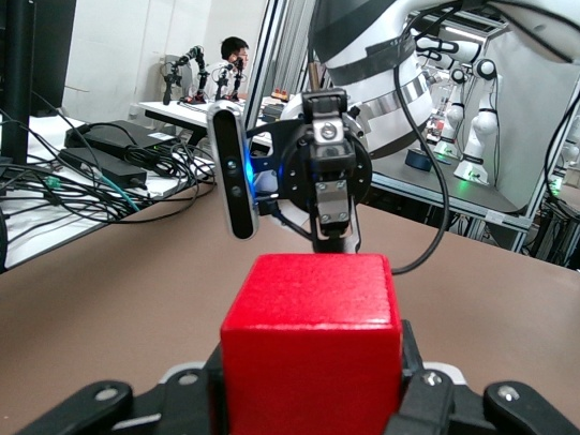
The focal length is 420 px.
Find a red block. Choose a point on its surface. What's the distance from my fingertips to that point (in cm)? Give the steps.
Where the fingertips would meet: pixel (320, 341), depth ≈ 16.4 cm
Red block: pixel (313, 338), depth ≈ 11.1 cm
Forward = object depth - fingertip depth = 11.1 - 16.4 = -5.3 cm
Right of the fingertips ≈ 0.2 cm
Down from the fingertips ≈ -2.1 cm
Distance = sqrt(forward^2 + right^2 + down^2) = sqrt((-5.3)^2 + 0.2^2 + (-2.1)^2) = 5.7 cm
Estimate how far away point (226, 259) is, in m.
0.728
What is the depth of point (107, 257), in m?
0.628
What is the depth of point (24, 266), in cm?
55.1
